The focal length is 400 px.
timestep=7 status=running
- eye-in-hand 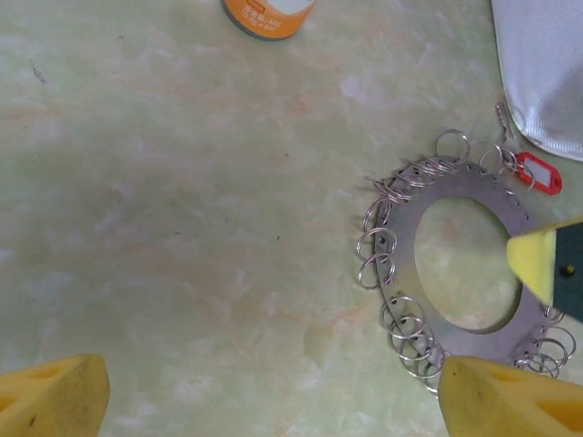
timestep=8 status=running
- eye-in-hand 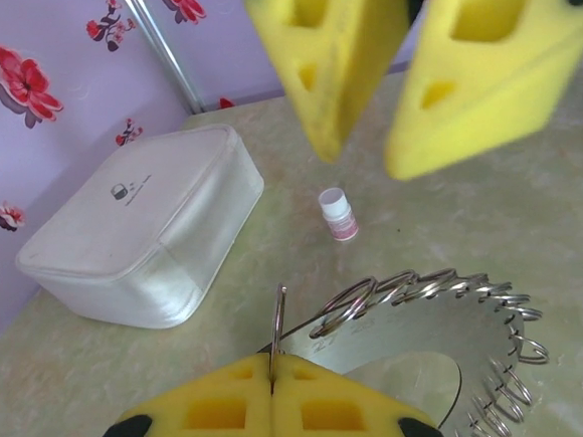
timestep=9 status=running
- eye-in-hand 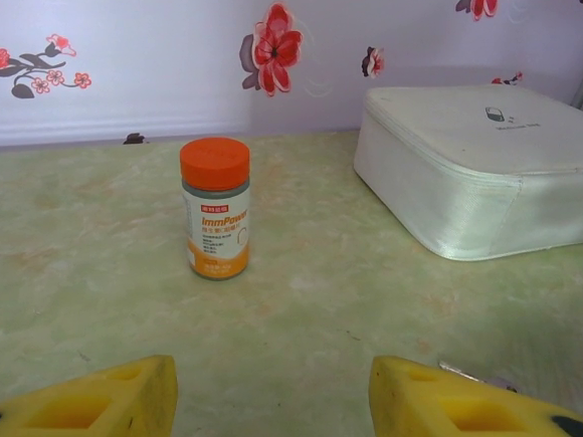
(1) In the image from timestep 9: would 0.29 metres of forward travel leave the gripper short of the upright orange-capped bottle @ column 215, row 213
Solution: no
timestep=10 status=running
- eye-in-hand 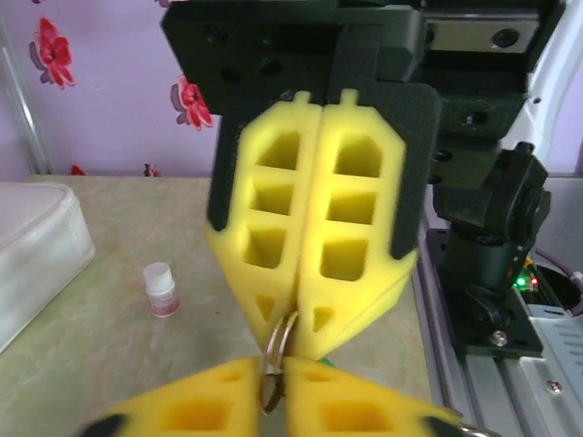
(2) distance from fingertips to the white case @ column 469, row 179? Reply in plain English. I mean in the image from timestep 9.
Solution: 0.295 metres in a straight line.
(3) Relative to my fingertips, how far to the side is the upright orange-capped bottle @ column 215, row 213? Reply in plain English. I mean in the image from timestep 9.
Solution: My estimate is 0.044 metres to the left.
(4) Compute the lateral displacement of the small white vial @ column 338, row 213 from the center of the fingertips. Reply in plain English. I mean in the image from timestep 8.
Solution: About 0.061 metres to the right, I think.
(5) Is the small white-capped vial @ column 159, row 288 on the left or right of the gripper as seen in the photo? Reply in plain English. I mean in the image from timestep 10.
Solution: Left, judging by the image.
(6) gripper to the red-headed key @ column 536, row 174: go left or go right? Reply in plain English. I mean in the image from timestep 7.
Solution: My answer: right.
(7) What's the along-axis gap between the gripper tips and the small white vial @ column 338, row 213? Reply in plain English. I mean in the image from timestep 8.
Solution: Around 0.274 metres forward.
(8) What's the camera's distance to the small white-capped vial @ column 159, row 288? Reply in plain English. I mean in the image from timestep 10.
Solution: Its depth is about 0.385 metres.
